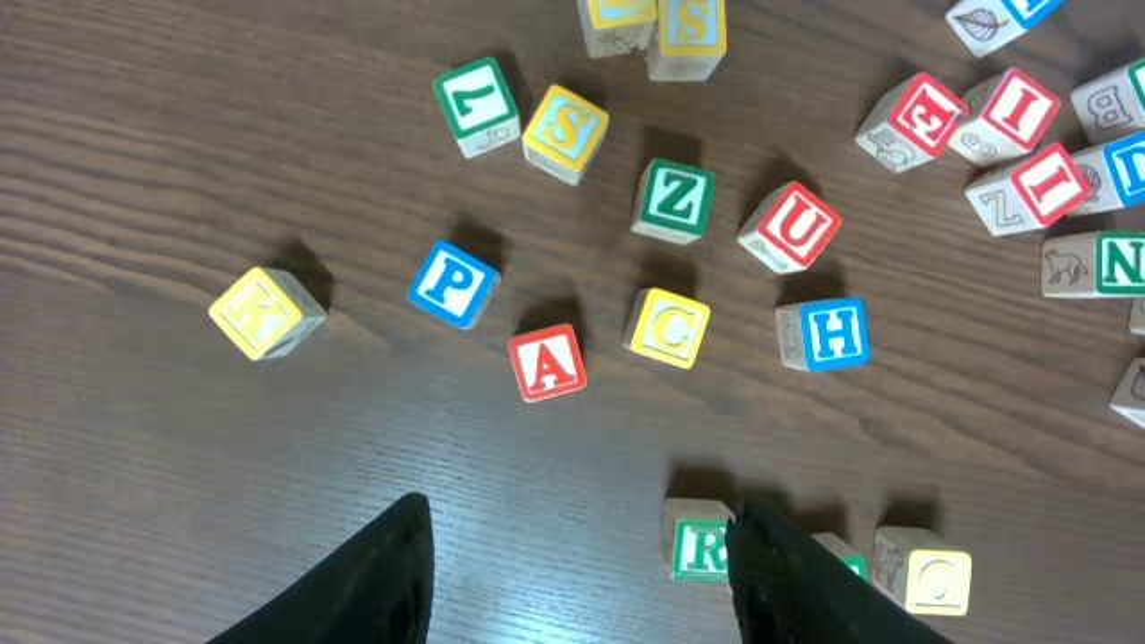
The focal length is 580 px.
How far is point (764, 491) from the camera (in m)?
0.295
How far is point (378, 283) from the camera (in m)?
0.283
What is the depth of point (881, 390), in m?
0.297
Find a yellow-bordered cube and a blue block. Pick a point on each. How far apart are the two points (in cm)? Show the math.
Yellow-bordered cube: at (670, 319), depth ≈ 26.1 cm
Blue block: at (451, 292), depth ≈ 25.5 cm
Offset across the image ≈ 9.7 cm
Depth offset = 26.1 - 25.5 = 0.6 cm
Distance = √(offset across the image² + depth offset²) = √(9.7² + 0.6²) = 9.7 cm
